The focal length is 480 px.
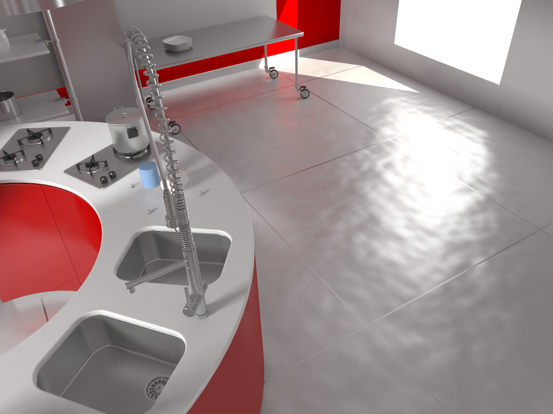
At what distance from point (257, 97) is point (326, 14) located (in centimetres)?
168

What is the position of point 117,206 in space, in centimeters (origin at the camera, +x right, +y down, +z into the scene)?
(-70, 0, 211)

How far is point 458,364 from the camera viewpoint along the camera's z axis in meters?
2.43

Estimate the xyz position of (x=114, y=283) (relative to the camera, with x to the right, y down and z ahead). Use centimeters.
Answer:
(-59, 28, 174)

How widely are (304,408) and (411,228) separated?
1519mm

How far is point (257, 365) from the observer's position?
6.60ft

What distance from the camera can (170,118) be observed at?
4.72 meters

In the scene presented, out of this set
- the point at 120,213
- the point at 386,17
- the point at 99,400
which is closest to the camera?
the point at 99,400

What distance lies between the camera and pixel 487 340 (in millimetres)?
2535

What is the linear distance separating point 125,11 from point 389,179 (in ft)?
9.28

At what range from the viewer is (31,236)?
2.54m

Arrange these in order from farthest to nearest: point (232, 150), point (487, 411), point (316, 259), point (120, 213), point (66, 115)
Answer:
point (66, 115)
point (232, 150)
point (316, 259)
point (487, 411)
point (120, 213)

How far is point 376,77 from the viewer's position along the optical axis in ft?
17.6

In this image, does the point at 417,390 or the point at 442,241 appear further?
the point at 442,241

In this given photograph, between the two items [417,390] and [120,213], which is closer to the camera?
[120,213]

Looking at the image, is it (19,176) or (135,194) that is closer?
(135,194)

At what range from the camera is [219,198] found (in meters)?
2.13

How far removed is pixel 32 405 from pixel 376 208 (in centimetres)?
259

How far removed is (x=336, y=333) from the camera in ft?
8.53

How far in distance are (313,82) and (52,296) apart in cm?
356

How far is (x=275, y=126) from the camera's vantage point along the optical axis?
4.52m

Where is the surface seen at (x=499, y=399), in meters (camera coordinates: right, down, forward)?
(1.05, 0.91, 2.27)

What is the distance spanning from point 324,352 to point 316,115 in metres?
2.73
